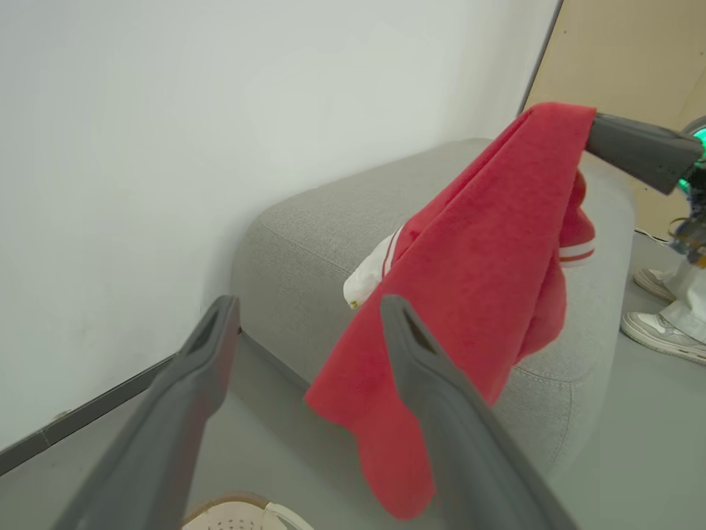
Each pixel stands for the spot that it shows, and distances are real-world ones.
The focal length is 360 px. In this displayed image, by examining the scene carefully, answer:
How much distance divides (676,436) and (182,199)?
107.3 cm

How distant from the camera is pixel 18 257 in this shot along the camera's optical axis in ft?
1.25

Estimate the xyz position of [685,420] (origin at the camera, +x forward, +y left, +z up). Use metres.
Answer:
(0.832, -0.729, -0.342)

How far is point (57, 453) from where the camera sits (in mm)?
519

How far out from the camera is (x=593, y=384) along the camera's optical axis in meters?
0.41

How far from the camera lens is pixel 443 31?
0.89 metres

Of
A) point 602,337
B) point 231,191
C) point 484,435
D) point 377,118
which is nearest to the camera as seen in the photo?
point 484,435

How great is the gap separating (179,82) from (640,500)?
1.00 m

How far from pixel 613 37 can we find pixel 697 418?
1517mm

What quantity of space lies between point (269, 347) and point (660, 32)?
198.1cm

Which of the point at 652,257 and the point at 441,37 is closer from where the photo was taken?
the point at 441,37

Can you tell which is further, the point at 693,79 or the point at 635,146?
the point at 693,79

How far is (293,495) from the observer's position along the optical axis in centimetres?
55.0

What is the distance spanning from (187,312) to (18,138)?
1.260 ft

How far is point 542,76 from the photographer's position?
1.70 m

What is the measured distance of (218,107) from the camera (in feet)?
1.65

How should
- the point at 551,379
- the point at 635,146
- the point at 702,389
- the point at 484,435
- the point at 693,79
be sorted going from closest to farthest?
the point at 484,435, the point at 635,146, the point at 551,379, the point at 702,389, the point at 693,79

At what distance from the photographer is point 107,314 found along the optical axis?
1.675ft

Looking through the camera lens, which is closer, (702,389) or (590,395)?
(590,395)

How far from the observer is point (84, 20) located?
333mm

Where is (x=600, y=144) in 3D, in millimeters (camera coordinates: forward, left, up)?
(203, -133, 65)

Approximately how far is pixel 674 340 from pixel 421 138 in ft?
2.82

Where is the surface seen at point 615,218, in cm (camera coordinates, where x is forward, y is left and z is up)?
(81.1, -55.7, 9.9)
